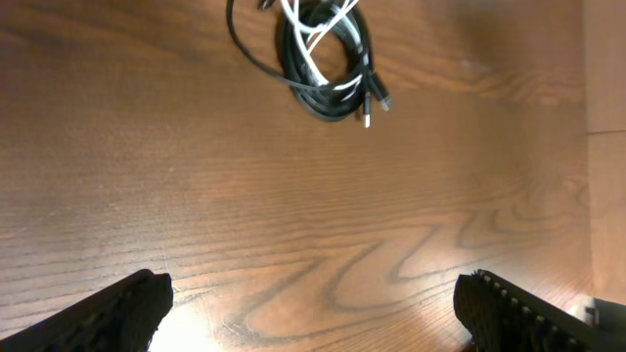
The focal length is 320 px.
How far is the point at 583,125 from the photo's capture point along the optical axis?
2.477 ft

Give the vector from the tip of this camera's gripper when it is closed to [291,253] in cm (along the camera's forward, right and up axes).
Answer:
(20.2, -2.1, -3.8)

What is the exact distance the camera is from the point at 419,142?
0.40 meters

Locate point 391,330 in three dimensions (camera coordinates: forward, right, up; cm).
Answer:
(37.2, 9.0, -18.1)

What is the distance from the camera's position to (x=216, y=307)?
257mm

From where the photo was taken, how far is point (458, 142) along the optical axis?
1.486ft

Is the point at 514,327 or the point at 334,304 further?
the point at 334,304

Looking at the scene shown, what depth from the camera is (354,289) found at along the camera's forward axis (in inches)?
13.39

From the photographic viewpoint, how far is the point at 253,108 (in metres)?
0.28

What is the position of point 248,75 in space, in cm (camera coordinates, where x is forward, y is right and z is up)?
(27.5, -5.7, 8.7)

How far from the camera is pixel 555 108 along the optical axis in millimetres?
656

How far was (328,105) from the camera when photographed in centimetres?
31.0

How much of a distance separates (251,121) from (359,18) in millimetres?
159

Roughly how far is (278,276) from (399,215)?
0.17 meters

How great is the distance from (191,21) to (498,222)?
0.52m

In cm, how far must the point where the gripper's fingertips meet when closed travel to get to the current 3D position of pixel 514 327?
5.3

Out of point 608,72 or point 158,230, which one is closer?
point 158,230

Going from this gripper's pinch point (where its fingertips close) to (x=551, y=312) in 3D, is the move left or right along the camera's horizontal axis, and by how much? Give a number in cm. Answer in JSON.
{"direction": "right", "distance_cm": 5.2}

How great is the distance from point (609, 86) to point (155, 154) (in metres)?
0.96

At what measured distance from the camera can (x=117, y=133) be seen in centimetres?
22.0

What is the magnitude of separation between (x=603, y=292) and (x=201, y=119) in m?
0.99

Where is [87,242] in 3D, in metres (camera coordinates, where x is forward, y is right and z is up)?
(0.209, -0.151, -0.044)

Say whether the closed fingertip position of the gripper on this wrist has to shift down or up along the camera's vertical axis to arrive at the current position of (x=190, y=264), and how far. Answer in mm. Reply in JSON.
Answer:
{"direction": "down", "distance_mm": 35}

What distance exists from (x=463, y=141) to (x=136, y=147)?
1.364 ft

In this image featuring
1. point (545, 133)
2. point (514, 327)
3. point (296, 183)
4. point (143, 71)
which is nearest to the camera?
point (514, 327)

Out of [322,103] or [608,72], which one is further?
[608,72]

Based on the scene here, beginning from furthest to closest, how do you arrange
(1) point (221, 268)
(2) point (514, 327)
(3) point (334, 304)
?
(3) point (334, 304) → (1) point (221, 268) → (2) point (514, 327)
